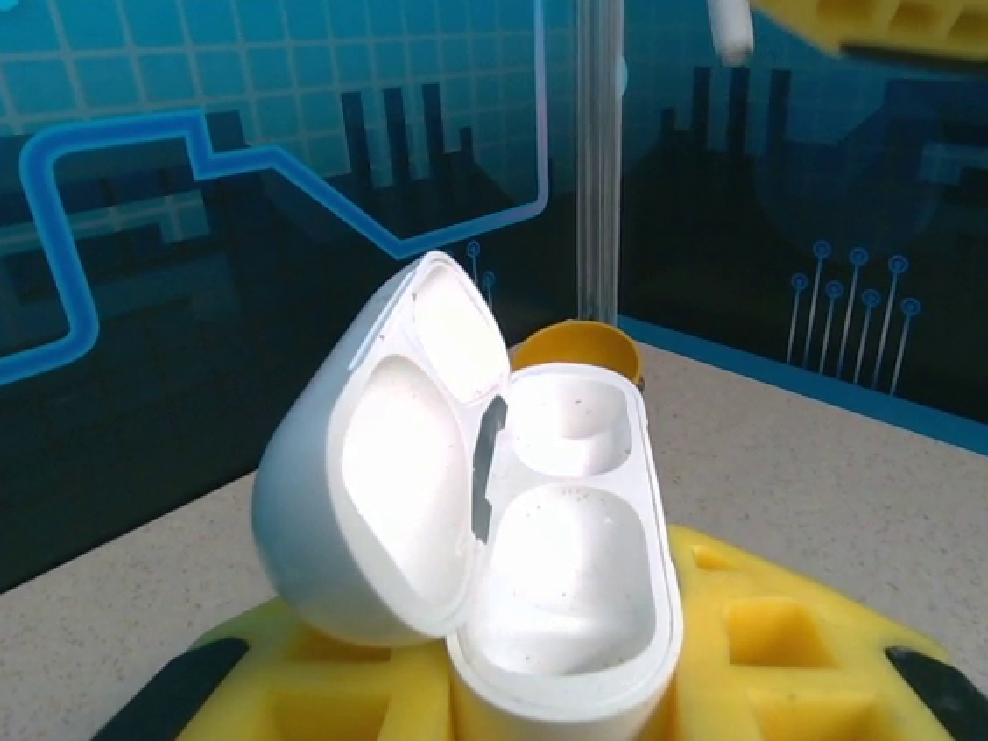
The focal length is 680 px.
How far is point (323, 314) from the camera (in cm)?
60.4
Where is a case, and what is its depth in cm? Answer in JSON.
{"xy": [466, 503], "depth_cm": 6.8}
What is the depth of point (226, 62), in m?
0.493
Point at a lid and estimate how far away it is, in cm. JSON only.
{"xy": [365, 522], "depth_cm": 5.1}
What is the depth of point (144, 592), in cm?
45.5
